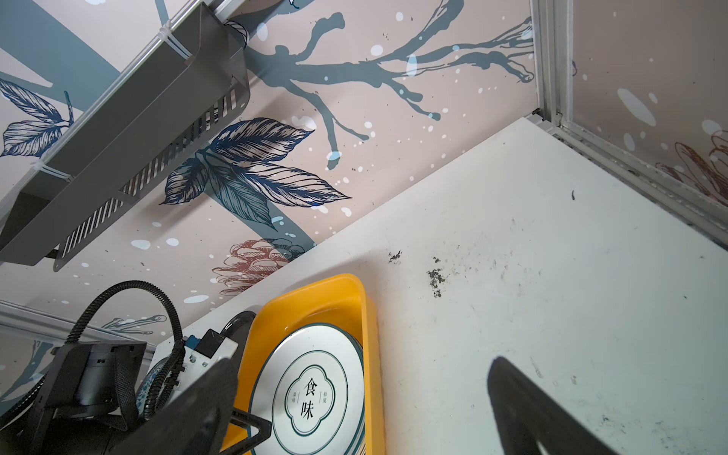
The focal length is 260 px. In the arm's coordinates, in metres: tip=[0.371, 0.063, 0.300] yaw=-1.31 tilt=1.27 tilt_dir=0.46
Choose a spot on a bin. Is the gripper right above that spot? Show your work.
Bin: pixel (367, 335)
Where the gripper would land: (503, 444)
Offset right in the picture ≈ -0.121 m
Offset up in the picture ≈ 0.105 m
Picture right, in the arm's axes = (cos(yaw), sin(yaw)) = (cos(-1.31), sin(-1.31)) = (0.258, -0.966)
Picture up, in the arm's axes = (-sin(yaw), cos(yaw)) = (0.966, 0.258)
Move = offset right × picture right + offset up × picture up = -0.121 × (0.258, -0.966) + 0.105 × (0.966, 0.258) = (0.070, 0.144) m
Goal = tip + move = (0.371, 0.063) + (0.070, 0.144) = (0.441, 0.207) m
Distance to move = √(0.070² + 0.144²) = 0.160 m
Lined up (within 0.02 m)? 0.160 ≥ 0.02, so no
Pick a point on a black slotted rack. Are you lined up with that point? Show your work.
Black slotted rack: pixel (138, 129)
Where the gripper would land: (503, 444)
Offset right in the picture ≈ -0.212 m
Offset up in the picture ≈ 0.215 m
Picture right, in the arm's axes = (cos(yaw), sin(yaw)) = (cos(-1.31), sin(-1.31)) = (0.258, -0.966)
Picture up, in the arm's axes = (-sin(yaw), cos(yaw)) = (0.966, 0.258)
Move = offset right × picture right + offset up × picture up = -0.212 × (0.258, -0.966) + 0.215 × (0.966, 0.258) = (0.153, 0.260) m
Goal = tip + move = (0.371, 0.063) + (0.153, 0.260) = (0.524, 0.323) m
Distance to move = √(0.153² + 0.260²) = 0.302 m
Lined up (within 0.02 m)? 0.302 ≥ 0.02, so no
